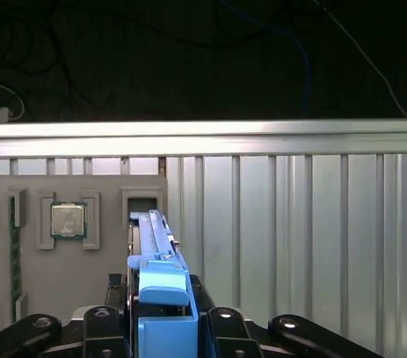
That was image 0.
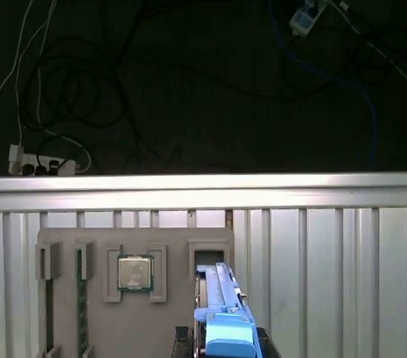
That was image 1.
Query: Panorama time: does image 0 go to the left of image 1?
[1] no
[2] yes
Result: [1]
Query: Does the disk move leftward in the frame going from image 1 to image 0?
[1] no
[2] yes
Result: [2]
